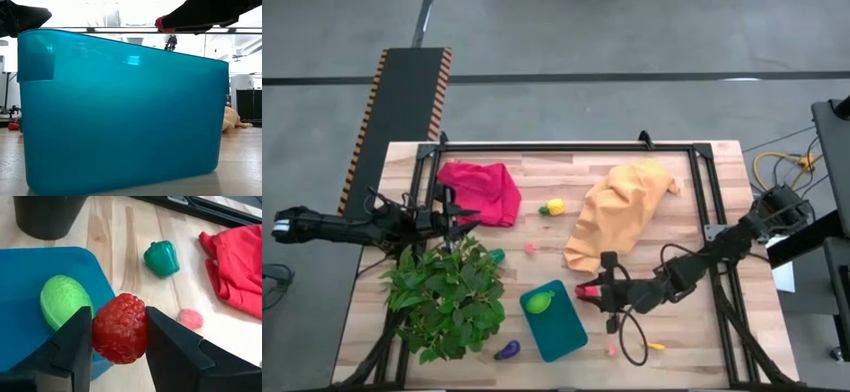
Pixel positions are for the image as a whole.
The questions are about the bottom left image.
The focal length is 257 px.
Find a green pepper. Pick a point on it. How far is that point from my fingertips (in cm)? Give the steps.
Where the fingertips would meet: pixel (123, 318), depth ~ 10.9 cm
Green pepper: pixel (161, 259), depth ~ 36.7 cm
Ahead = object depth - fingertip depth = 36.7 - 10.9 = 25.8 cm
Right of the fingertips ~ 7.9 cm
Down from the fingertips ~ -4.1 cm
Straight-line distance = sqrt(ahead**2 + right**2 + down**2) = sqrt(25.8**2 + 7.9**2 + (-4.1)**2) = 27.3 cm
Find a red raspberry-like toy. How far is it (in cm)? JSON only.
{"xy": [119, 328], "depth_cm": 9.5}
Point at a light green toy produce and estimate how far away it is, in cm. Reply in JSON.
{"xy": [63, 300], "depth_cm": 24.3}
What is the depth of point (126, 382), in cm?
25.3
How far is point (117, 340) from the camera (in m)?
0.094
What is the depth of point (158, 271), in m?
0.376
